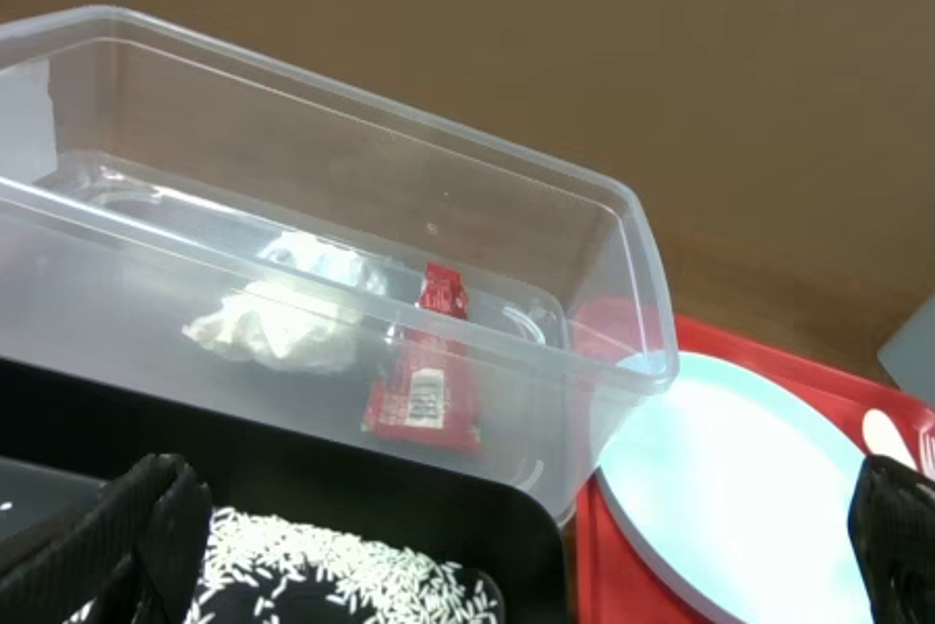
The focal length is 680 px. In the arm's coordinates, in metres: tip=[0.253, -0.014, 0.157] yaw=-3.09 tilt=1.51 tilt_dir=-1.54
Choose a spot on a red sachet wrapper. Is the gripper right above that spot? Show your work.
Red sachet wrapper: pixel (426, 399)
Going straight down, the gripper lands: below the picture
Error right in the picture: about -0.002 m
Error up in the picture: about 0.127 m
Picture right, in the arm's axes = (cos(yaw), sin(yaw)) = (cos(-3.09), sin(-3.09)) = (-0.999, -0.052)
Picture up, in the arm's axes = (-sin(yaw), cos(yaw)) = (0.052, -0.999)
Move = error right * picture right + error up * picture up = -0.002 * (-0.999, -0.052) + 0.127 * (0.052, -0.999) = (0.009, -0.127) m
Target = tip + move = (0.253, -0.014) + (0.009, -0.127) = (0.262, -0.141) m
Length of the move = sqrt(0.009^2 + (-0.127)^2) = 0.127 m
Lined up (within 0.02 m)? 0.127 >= 0.02, so no
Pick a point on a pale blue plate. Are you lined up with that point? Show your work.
Pale blue plate: pixel (728, 471)
Going straight down, the gripper lands: below the picture
Error right in the picture: about 0.175 m
Error up in the picture: about 0.194 m
Picture right, in the arm's axes = (cos(yaw), sin(yaw)) = (cos(-3.09), sin(-3.09)) = (-0.999, -0.052)
Picture up, in the arm's axes = (-sin(yaw), cos(yaw)) = (0.052, -0.999)
Move = error right * picture right + error up * picture up = 0.175 * (-0.999, -0.052) + 0.194 * (0.052, -0.999) = (-0.165, -0.203) m
Target = tip + move = (0.253, -0.014) + (-0.165, -0.203) = (0.088, -0.217) m
Length of the move = sqrt((-0.165)^2 + (-0.203)^2) = 0.262 m
Lined up (within 0.02 m)? 0.262 >= 0.02, so no
